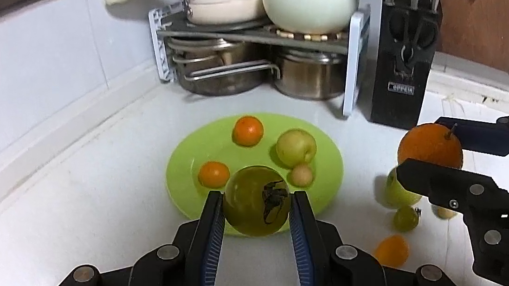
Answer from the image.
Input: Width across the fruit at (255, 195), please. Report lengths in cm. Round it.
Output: 3
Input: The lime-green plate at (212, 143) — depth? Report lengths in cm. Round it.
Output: 40
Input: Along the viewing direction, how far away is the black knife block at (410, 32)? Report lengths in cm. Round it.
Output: 33
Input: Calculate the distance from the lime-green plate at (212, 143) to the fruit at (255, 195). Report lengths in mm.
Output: 303
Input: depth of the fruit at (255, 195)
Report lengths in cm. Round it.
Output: 11
